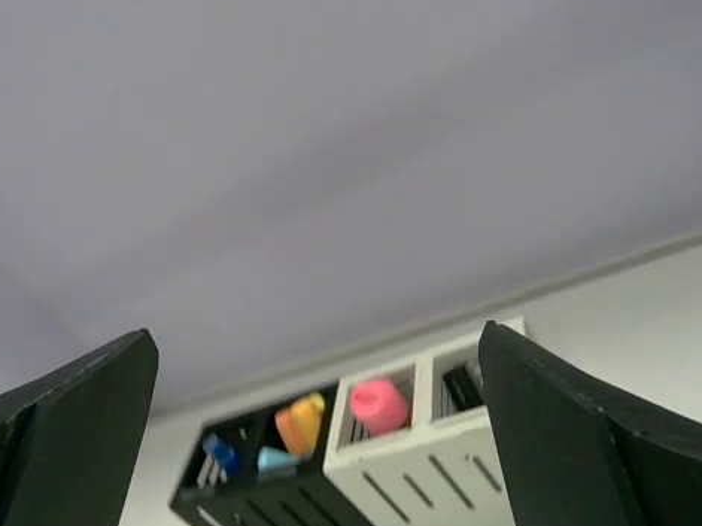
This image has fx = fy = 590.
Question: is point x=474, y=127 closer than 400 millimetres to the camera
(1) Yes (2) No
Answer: 2

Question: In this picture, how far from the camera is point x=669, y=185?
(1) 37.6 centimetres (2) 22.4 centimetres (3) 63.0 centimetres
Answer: 3

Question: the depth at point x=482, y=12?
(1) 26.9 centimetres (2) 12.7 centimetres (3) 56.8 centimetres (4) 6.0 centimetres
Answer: 3

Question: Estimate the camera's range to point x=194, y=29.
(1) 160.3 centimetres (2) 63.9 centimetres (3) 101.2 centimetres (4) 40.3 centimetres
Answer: 2

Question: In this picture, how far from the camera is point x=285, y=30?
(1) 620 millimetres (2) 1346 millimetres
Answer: 1

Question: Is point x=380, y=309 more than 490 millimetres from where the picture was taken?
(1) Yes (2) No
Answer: 1

